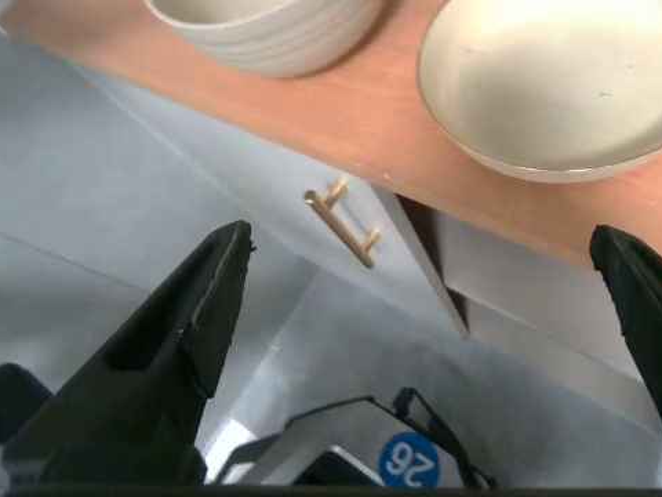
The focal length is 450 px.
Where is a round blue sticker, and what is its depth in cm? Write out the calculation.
Position in the image: (410, 456)
Edge pixels: (379, 459), (437, 459)
Span in the image = 437 − 379 = 58 px
Physical span ≈ 8.9 cm
Depth = focal length × physical span / span in the image = 450 × 8.9 / 58 = 69.1 cm
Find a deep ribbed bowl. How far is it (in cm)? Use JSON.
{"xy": [277, 39], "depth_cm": 22.8}
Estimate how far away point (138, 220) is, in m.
0.578
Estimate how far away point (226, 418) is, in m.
1.032
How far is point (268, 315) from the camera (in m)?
1.003
